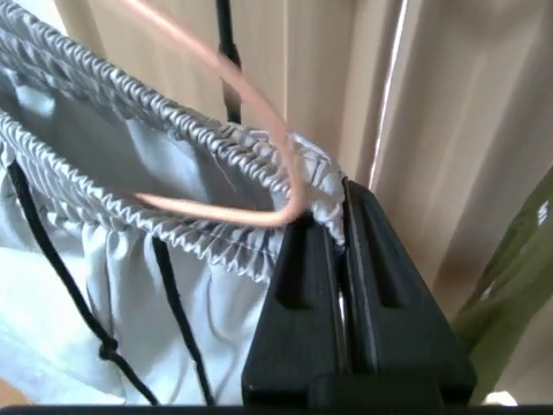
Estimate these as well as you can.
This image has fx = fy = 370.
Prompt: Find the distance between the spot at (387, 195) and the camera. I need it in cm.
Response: 81.8 cm

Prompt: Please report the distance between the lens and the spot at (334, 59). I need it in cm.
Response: 64.9 cm

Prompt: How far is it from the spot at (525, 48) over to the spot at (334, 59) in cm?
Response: 29.5 cm

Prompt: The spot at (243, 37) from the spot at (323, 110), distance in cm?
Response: 21.9 cm

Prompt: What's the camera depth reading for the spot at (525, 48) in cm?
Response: 47.3 cm

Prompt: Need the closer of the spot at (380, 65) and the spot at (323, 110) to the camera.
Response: the spot at (380, 65)

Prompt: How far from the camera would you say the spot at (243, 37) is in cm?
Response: 76.1 cm

